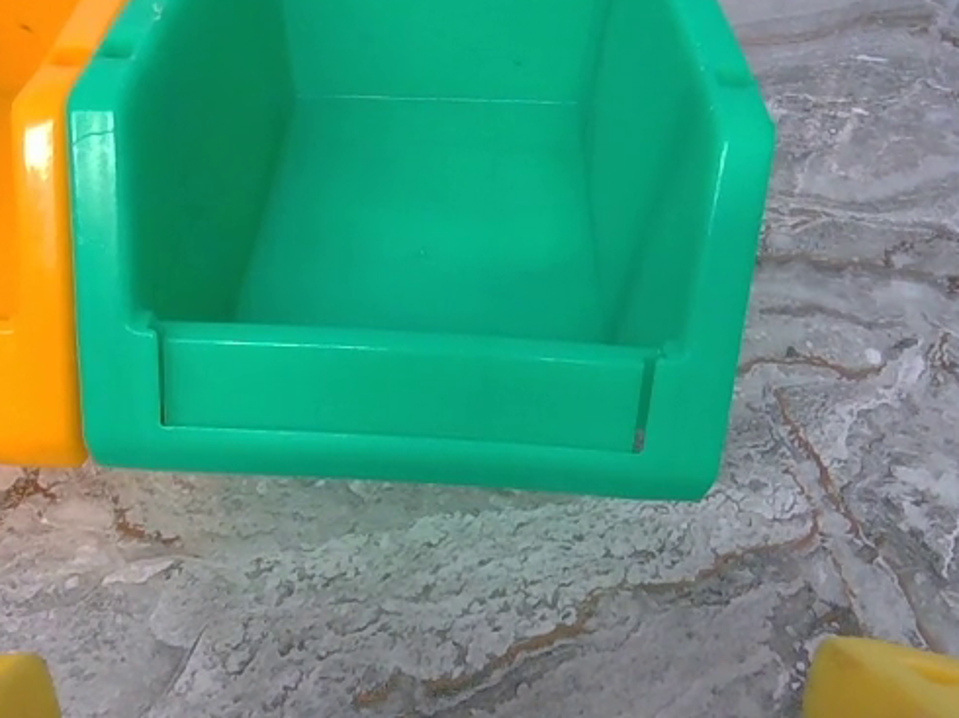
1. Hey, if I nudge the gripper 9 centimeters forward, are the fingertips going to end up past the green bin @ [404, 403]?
Yes.
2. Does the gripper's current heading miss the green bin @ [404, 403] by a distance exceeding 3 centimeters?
No.
